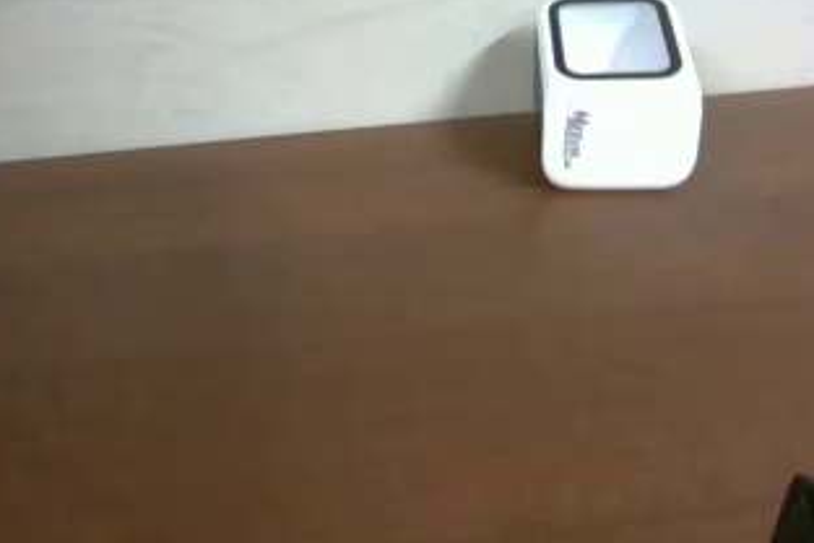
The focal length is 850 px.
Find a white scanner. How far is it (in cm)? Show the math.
Position in the image: (617, 94)
Endpoints: (537, 90), (700, 90)
Apparent size = 700 − 537 = 163 px
True size ≈ 9.3 cm
Distance from the camera = focal length × true size / apparent size = 850 × 9.3 / 163 = 48.5 cm
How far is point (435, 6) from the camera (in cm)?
59.4
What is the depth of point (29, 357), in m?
0.415
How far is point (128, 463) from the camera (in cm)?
34.5
